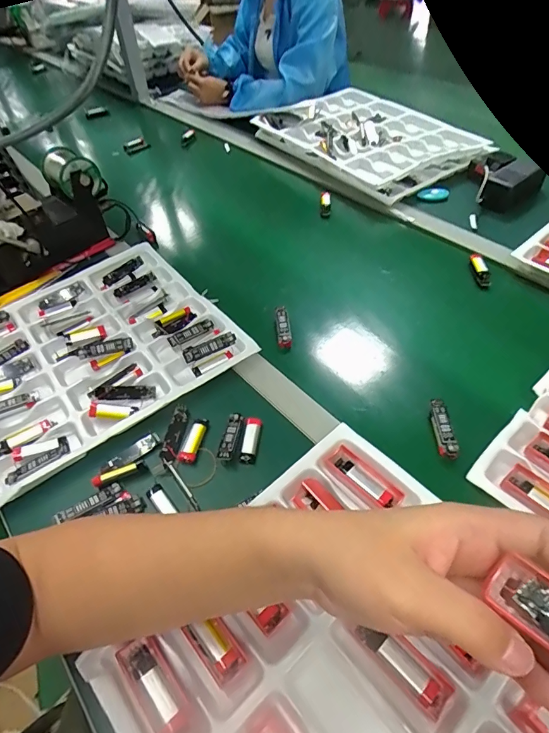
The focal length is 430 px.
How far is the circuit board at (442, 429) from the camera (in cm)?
48.1
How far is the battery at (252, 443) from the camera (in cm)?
48.3
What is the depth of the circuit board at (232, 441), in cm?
48.3
